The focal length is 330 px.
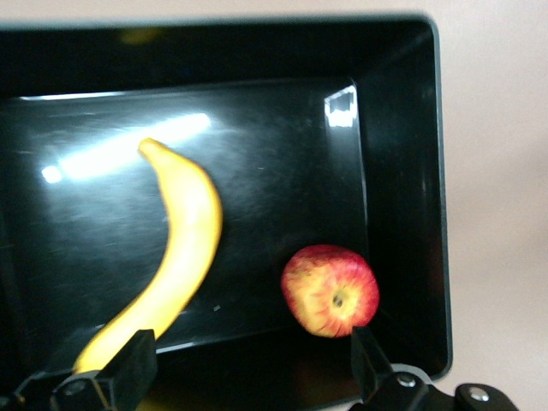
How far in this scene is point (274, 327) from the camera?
0.305 m

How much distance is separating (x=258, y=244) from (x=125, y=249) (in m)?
0.110

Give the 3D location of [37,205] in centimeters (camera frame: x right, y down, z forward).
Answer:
(-18.4, -0.3, 25.3)

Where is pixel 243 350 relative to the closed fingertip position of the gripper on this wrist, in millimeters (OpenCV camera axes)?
(-18, 57, 115)

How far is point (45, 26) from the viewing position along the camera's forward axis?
0.156m

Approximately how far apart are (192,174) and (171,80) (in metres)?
0.072

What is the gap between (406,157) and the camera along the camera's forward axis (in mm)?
241

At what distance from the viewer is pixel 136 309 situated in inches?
9.94

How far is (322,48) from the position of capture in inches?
8.73

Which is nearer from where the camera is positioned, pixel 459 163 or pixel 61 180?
pixel 61 180

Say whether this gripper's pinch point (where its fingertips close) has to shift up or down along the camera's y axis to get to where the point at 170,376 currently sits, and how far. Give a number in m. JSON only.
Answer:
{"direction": "down", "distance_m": 0.067}

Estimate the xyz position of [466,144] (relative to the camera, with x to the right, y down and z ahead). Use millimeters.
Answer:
(185, -63, 321)

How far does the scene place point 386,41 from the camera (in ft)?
0.727

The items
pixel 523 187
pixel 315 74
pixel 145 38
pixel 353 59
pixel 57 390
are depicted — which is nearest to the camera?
pixel 57 390

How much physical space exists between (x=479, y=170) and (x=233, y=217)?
247 millimetres

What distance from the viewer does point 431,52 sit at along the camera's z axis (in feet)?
0.658

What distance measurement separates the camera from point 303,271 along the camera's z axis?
25.2cm

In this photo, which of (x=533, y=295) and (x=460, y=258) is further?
(x=533, y=295)

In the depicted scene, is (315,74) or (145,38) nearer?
(145,38)

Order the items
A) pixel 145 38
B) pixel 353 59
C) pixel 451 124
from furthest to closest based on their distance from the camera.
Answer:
pixel 451 124, pixel 353 59, pixel 145 38

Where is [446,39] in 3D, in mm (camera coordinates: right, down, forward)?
(157, -157, 304)

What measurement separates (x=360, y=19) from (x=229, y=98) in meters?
0.122

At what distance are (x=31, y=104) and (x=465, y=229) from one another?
395 mm

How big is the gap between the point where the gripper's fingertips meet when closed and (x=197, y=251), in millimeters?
104

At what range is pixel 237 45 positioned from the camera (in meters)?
0.202

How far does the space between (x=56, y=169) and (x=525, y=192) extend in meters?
0.437

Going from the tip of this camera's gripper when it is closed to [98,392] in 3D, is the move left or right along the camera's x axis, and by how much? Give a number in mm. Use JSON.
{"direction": "left", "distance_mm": 45}
